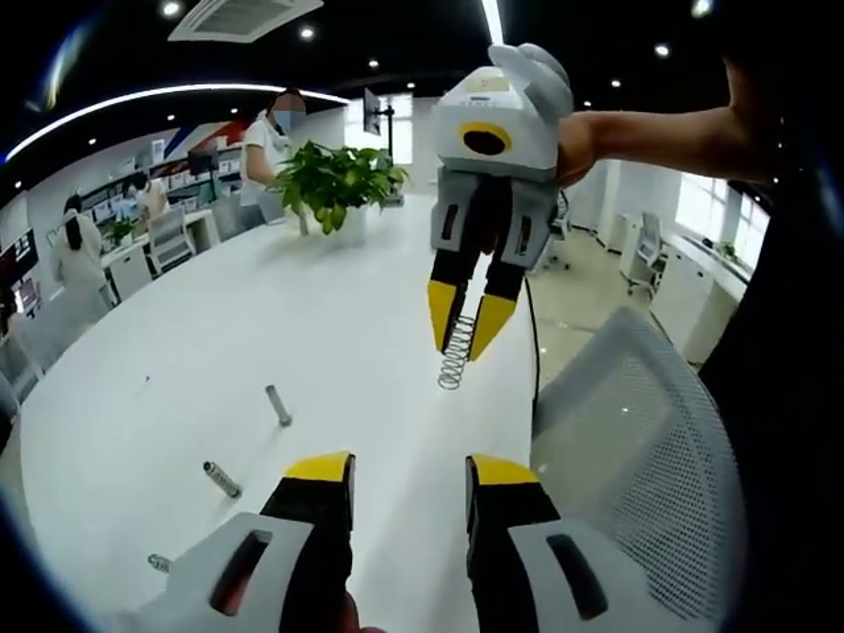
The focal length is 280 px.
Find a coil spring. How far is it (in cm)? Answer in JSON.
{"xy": [458, 348], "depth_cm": 18.6}
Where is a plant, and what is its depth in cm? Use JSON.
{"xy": [326, 181], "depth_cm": 63.4}
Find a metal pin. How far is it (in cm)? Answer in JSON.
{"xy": [218, 475], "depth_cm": 17.8}
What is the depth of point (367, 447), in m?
0.270
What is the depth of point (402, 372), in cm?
36.6
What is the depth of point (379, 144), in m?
4.791
